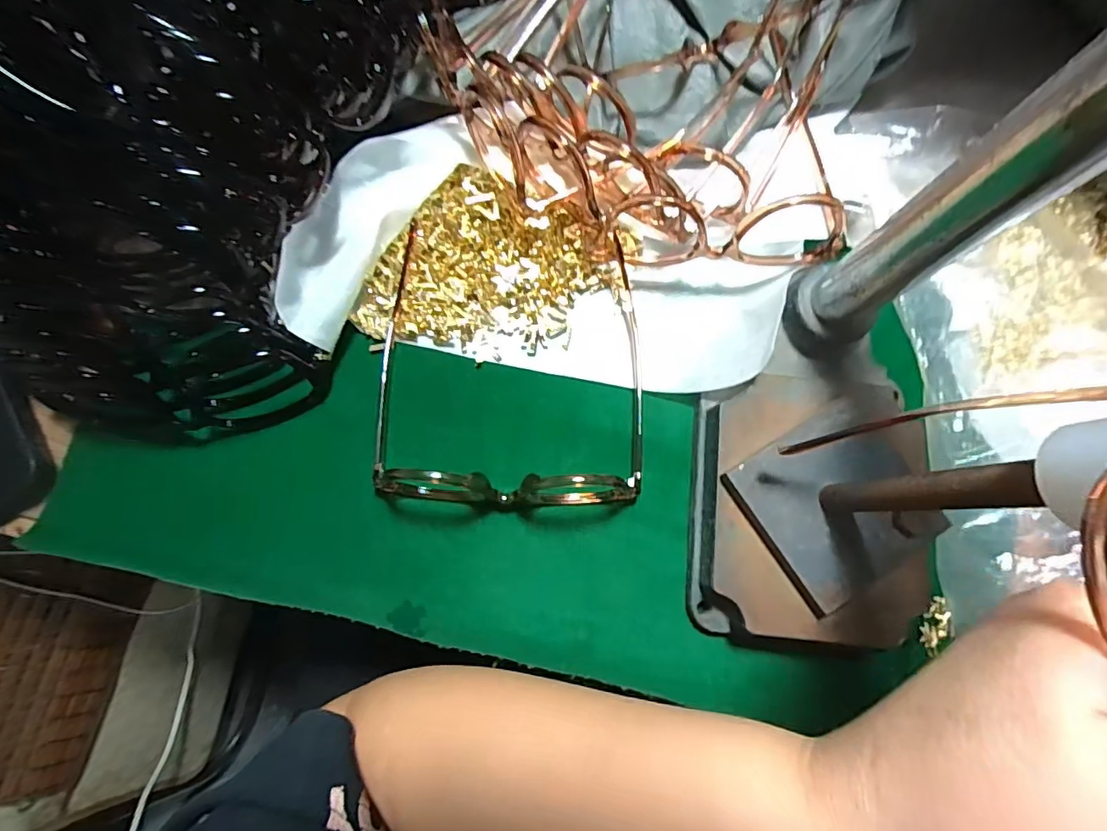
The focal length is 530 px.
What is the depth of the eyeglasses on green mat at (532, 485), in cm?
28.6
